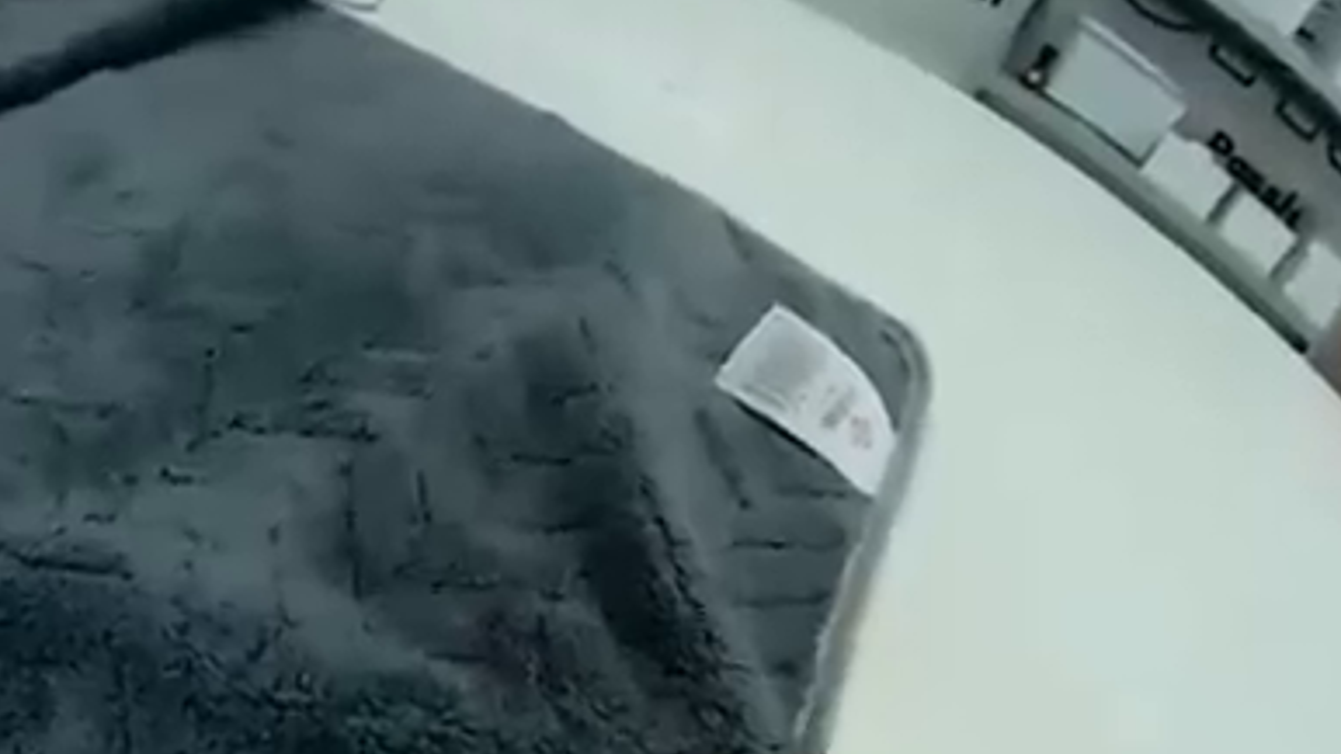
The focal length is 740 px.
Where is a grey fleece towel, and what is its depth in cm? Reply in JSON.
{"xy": [251, 529], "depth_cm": 10.3}
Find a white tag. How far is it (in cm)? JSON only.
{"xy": [783, 373], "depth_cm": 19.5}
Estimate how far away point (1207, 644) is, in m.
0.215
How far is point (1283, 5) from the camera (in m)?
1.242
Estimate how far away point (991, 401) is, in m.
0.256
